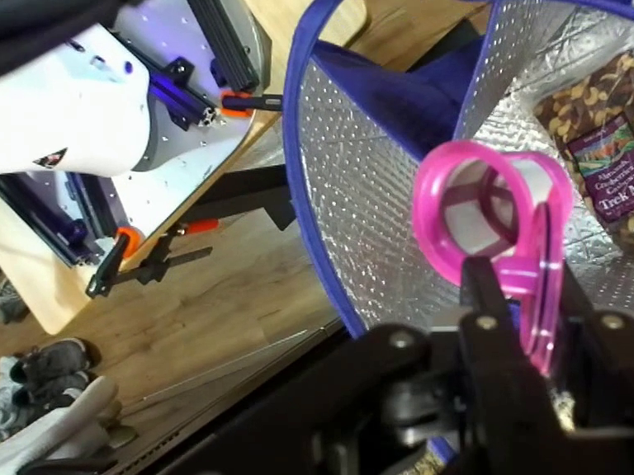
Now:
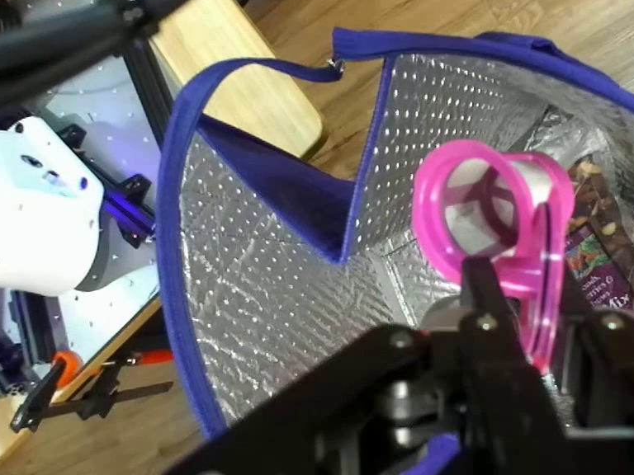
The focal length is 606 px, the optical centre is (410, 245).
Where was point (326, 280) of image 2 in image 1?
[394, 172]
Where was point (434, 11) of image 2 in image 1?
out of view
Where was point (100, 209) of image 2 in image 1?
[147, 93]
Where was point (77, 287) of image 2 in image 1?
[133, 168]
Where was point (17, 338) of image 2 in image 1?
[78, 215]
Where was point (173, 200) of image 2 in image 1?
[296, 125]
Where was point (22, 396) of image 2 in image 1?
[91, 266]
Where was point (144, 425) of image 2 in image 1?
[163, 280]
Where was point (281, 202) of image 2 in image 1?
[386, 120]
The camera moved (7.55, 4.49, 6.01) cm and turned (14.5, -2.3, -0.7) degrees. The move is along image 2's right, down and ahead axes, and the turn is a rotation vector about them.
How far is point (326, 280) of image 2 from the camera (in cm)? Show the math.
In image 1: (394, 172)
Lens distortion: small
Without the rotation = (394, 172) rotated by (-14.5, 2.3, 0.7) degrees = (418, 326)
Disparity in x = 418 − 326 = 92 px
Pixels from centre = 418 − 410 = 8 px
Depth = (focal length × move right − pixels from centre × move ahead) ÷ disparity = (606 × 7.55 − 8 × 6.01) ÷ 92 = (4575.3 − 48.08) ÷ 92 = 4527.22 ÷ 92 = 49.2 cm
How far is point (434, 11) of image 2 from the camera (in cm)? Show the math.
In image 1: out of view, so can't triangulate
Depth ≈ 131.9 cm
